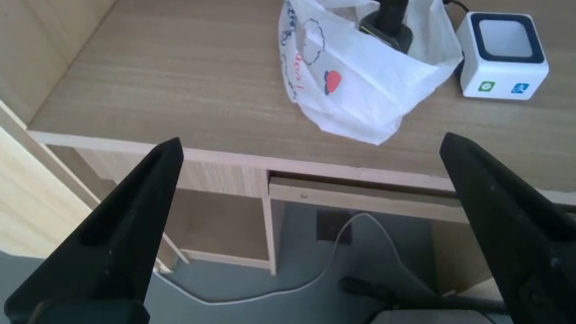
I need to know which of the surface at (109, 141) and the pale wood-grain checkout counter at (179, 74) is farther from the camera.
the pale wood-grain checkout counter at (179, 74)
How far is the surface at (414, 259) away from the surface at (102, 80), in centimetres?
approx. 94.3 centimetres
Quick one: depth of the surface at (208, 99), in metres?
approx. 0.453 metres
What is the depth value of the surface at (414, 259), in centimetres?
approx. 101.9 centimetres
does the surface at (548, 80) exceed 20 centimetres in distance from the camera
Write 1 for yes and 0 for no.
1
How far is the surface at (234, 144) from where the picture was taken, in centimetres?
approx. 41.3 centimetres
